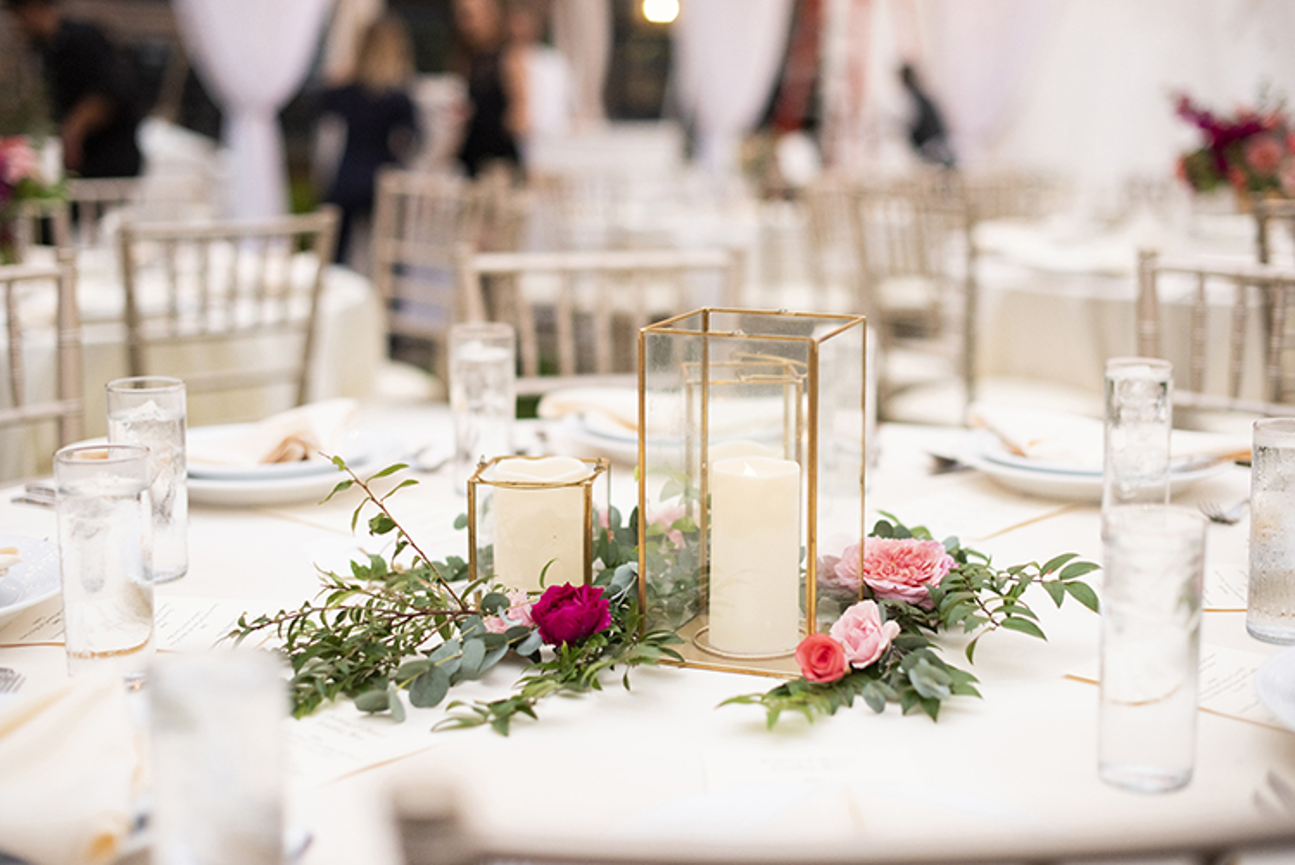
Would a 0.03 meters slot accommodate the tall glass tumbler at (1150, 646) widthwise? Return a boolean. False
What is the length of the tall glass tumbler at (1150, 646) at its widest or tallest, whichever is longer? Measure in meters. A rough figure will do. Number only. 0.15
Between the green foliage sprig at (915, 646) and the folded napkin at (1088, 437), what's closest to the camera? green foliage sprig
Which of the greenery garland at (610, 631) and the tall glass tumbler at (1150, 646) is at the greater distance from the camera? greenery garland
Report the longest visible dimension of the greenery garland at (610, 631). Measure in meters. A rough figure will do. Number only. 0.51
